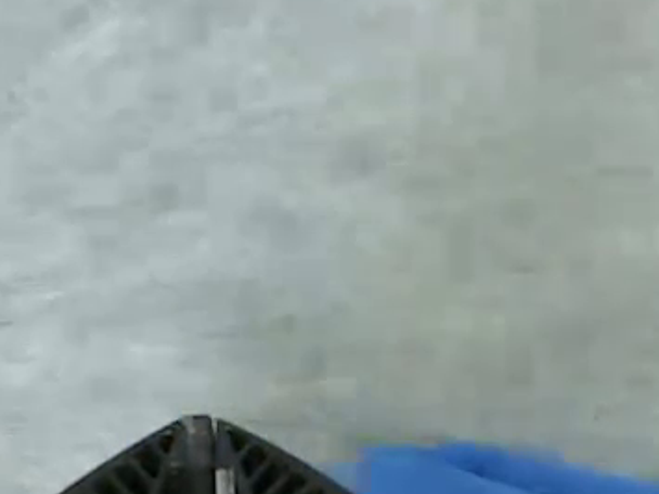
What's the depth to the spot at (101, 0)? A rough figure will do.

14 centimeters.

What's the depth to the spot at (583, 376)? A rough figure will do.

16 centimeters.

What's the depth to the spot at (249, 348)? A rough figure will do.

15 centimeters.

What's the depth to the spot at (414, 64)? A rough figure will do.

15 centimeters.

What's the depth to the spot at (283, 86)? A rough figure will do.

15 centimeters.

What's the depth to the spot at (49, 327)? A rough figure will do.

14 centimeters.

